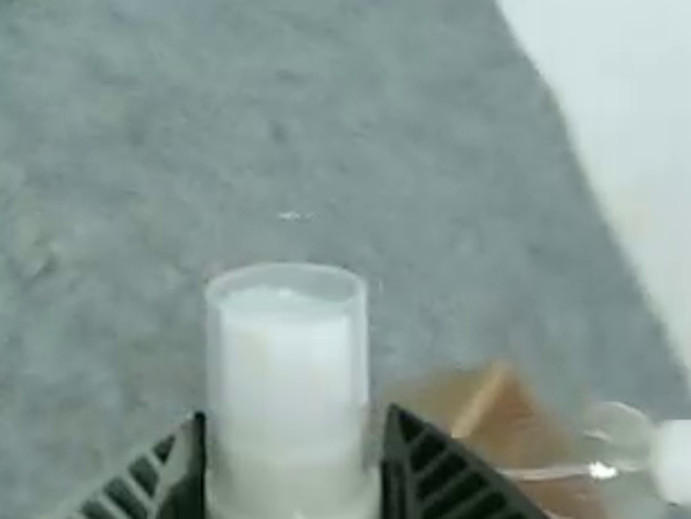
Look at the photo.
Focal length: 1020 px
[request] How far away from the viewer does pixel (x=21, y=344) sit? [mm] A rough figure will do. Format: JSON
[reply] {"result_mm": 273}
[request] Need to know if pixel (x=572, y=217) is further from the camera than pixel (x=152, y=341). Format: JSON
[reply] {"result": true}
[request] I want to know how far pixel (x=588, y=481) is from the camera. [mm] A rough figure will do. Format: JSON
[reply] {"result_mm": 276}
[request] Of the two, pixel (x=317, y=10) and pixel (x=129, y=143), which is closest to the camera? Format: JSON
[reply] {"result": "pixel (x=129, y=143)"}
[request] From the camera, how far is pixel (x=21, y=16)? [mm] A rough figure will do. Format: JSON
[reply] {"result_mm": 299}
